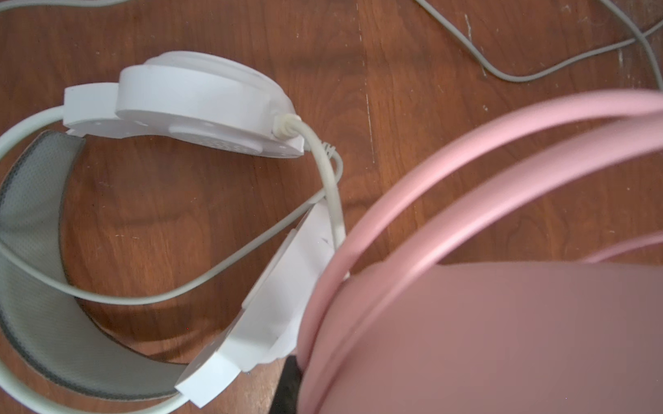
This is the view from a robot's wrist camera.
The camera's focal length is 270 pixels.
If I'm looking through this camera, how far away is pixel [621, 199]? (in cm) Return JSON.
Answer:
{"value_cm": 27.4}
